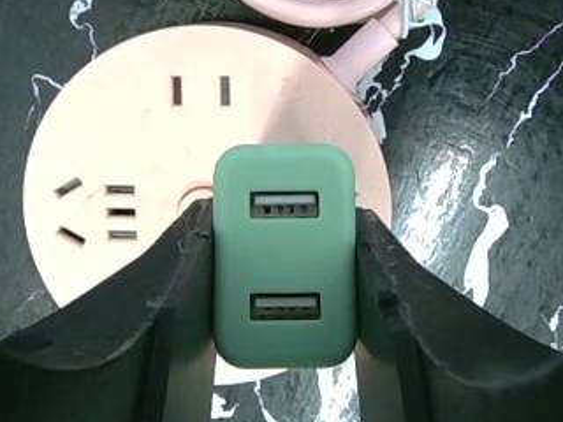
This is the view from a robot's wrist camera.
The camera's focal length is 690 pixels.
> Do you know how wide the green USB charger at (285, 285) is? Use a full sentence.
The green USB charger at (285, 285) is approximately 1.0 inches in width.
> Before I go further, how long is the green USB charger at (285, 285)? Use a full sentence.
The real-world length of the green USB charger at (285, 285) comes to approximately 1.6 inches.
